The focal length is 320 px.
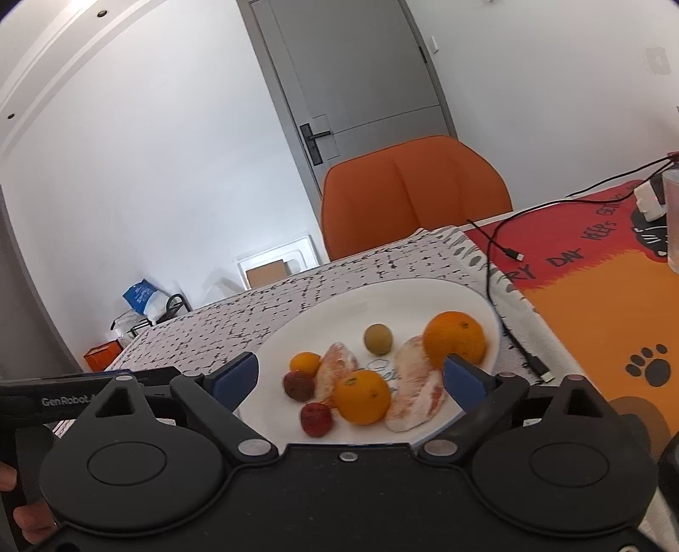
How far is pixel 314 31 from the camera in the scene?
132.2 cm

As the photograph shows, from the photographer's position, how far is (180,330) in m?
0.513

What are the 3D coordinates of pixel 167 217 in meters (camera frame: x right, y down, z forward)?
(-1.118, -0.391, 1.705)

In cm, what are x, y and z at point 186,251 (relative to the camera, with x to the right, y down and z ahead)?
(-100.8, -18.3, 178.9)

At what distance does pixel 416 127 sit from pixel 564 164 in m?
0.956

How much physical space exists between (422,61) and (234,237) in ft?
4.819

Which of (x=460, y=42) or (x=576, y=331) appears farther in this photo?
(x=460, y=42)

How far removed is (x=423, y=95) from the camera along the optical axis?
1.474m

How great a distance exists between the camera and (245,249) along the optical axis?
179.4cm

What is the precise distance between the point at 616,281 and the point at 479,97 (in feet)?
3.994

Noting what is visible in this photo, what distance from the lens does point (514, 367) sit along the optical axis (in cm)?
20.4

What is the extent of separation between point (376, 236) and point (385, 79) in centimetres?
119.7

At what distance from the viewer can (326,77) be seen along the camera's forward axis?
1.432 m

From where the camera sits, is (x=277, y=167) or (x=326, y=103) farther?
(x=277, y=167)

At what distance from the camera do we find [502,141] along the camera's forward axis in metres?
1.098

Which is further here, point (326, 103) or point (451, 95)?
point (326, 103)

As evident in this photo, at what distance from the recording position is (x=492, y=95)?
1004 millimetres

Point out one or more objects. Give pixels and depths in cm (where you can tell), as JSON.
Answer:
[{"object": "black cable", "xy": [488, 273]}, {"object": "white plate", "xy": [403, 297], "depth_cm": 30.0}, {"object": "orange-red mat", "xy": [594, 306], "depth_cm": 22.6}, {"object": "brown-green round fruit", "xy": [378, 338], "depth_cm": 26.4}]
